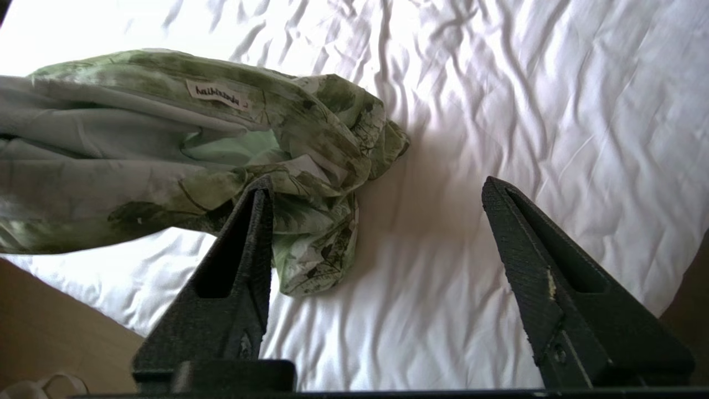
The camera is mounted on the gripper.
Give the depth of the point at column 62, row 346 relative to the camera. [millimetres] 1205 mm
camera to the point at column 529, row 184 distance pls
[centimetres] 53 cm
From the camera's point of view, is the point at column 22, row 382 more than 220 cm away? No
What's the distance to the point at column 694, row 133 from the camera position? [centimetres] 52 cm
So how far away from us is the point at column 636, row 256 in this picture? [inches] 20 in
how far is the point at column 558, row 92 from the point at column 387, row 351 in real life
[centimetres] 47 cm
